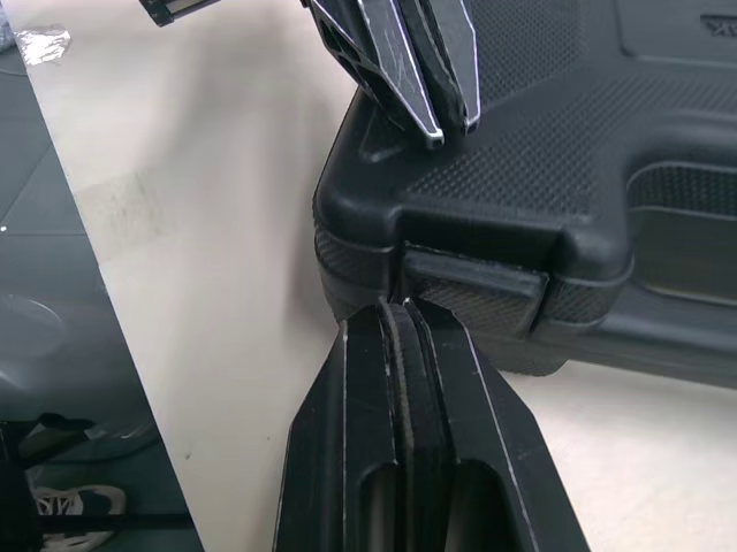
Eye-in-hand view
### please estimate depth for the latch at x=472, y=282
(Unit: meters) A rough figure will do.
Roughly 0.09 meters

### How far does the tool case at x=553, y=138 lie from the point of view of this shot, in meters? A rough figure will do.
Roughly 0.10 meters

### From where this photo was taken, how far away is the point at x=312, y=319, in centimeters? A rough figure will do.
Roughly 14 centimeters

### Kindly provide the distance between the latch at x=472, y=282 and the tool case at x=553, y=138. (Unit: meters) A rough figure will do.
Roughly 0.04 meters

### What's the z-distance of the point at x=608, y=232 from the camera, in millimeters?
Roughly 84 millimeters

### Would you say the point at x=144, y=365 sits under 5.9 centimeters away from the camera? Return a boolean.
False

